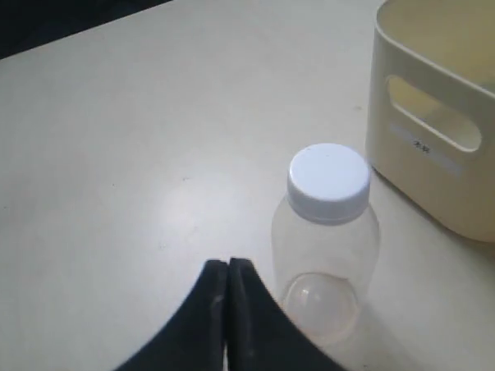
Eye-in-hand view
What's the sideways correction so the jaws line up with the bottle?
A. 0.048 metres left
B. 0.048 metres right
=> B
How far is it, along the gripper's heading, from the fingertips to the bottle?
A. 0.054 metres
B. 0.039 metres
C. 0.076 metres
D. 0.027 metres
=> C
